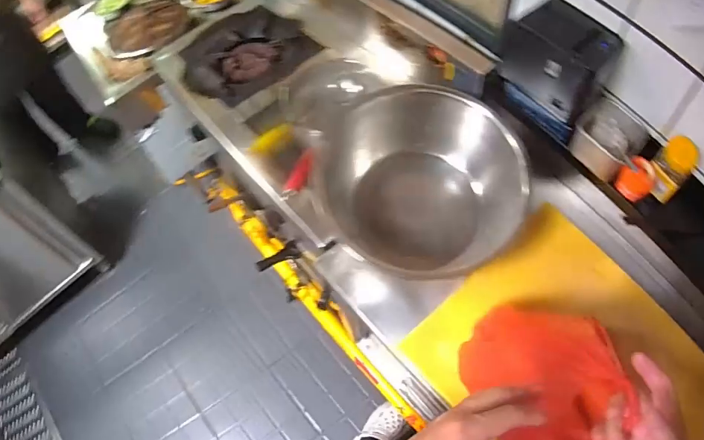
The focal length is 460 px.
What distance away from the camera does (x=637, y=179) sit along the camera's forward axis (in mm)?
615

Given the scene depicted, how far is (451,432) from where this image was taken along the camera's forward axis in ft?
1.053

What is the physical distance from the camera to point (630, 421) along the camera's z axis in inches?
13.08

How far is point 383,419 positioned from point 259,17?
122.6cm

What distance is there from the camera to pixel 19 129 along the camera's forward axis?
5.164 feet

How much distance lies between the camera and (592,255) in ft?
2.475

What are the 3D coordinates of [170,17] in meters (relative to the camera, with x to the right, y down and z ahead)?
(-0.542, -0.604, 1.201)

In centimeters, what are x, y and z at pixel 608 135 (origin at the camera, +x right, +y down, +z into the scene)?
(42.9, -13.0, 66.7)

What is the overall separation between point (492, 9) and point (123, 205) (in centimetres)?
154.8

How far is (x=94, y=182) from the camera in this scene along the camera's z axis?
78.52 inches

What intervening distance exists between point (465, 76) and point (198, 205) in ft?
3.691

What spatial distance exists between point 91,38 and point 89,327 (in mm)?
1051

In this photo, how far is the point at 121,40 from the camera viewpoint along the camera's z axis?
1163 mm

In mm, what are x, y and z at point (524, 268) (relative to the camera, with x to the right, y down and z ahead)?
(301, 88, 758)

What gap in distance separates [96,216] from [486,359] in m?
1.642

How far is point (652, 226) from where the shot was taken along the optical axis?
65.2cm

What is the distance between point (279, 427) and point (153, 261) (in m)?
0.746

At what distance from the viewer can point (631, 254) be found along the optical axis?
75.6cm
